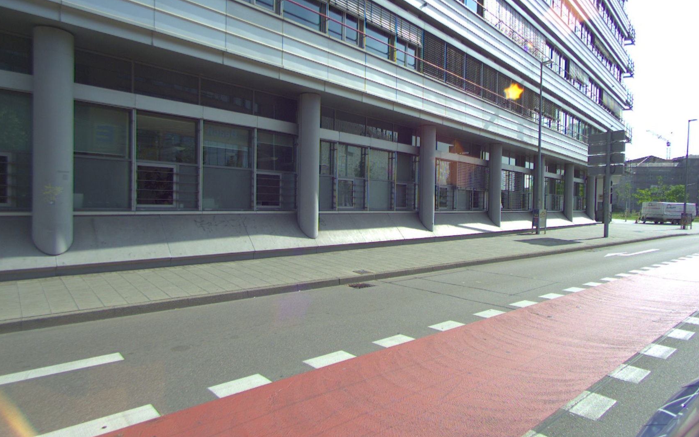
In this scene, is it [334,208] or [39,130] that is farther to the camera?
[334,208]

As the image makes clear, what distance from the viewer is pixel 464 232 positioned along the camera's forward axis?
56.6 ft

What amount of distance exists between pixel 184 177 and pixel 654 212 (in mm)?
46420

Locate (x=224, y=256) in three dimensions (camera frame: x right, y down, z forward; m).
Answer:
(-2.89, 0.84, 9.48)

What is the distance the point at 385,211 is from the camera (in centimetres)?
1459

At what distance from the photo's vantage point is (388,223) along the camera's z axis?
14226 mm

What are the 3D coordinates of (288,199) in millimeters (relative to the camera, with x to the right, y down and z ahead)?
(-1788, -525, 11842)

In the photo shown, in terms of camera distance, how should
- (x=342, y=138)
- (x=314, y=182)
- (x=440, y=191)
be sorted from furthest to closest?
1. (x=440, y=191)
2. (x=342, y=138)
3. (x=314, y=182)

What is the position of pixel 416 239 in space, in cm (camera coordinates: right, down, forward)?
(242, 71, 1483)

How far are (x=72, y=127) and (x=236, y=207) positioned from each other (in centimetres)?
408

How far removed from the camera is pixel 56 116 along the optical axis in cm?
719

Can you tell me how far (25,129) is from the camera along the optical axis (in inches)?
304

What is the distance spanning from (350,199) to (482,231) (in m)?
7.45

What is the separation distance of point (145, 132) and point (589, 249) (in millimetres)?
16290

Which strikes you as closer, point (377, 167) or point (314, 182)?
point (314, 182)

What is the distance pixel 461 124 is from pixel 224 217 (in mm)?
10340

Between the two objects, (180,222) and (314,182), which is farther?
(314,182)

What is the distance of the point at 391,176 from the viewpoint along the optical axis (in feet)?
49.6

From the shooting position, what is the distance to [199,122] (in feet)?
32.2

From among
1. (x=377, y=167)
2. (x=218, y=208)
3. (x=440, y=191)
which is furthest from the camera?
(x=440, y=191)

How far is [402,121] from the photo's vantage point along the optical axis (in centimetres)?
1528

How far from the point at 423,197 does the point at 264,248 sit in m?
7.58

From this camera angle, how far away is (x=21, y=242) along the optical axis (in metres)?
7.16
